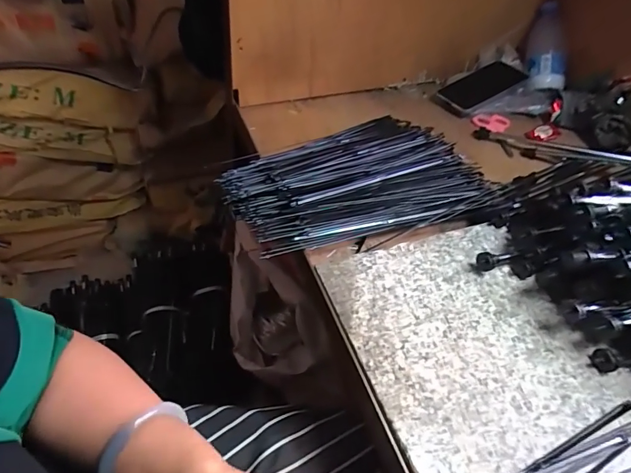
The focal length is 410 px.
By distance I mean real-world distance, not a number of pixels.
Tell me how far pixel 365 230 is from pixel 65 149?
3.333ft

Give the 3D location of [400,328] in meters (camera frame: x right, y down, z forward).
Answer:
(0.079, 0.086, 0.403)

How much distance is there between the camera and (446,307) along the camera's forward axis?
1.394 ft

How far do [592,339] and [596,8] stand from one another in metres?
0.61

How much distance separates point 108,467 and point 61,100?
1.00 metres

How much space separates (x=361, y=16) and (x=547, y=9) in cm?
35.5

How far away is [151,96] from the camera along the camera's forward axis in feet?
3.60

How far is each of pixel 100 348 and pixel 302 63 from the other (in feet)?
1.71

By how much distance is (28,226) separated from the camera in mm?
1277

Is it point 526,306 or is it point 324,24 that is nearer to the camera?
point 526,306

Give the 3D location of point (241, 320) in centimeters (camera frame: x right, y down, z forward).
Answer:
(-16.0, 17.7, 87.7)

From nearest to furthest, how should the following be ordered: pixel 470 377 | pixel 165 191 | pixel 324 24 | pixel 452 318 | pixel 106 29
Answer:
pixel 470 377, pixel 452 318, pixel 324 24, pixel 106 29, pixel 165 191

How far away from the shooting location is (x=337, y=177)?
511 millimetres

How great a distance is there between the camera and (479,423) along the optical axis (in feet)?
1.15

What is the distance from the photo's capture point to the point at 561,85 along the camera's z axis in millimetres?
754

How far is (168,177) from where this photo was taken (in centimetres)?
133.3

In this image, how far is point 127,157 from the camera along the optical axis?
1.16 m

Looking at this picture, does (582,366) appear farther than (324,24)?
No

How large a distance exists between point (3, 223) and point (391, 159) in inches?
50.30

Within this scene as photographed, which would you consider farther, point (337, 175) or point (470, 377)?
point (337, 175)

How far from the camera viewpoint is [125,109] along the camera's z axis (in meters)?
1.03

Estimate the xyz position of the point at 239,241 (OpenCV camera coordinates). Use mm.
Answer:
(-159, 10, 849)

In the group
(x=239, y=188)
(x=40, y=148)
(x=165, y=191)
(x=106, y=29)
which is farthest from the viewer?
(x=165, y=191)
